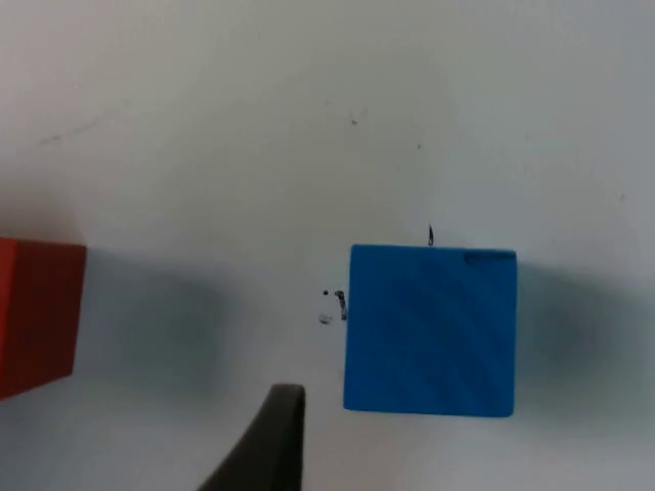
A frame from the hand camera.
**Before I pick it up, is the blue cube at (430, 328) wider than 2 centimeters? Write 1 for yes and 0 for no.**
1

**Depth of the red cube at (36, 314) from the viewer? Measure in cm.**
20.8 centimeters

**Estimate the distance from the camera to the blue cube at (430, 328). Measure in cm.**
18.5 centimeters

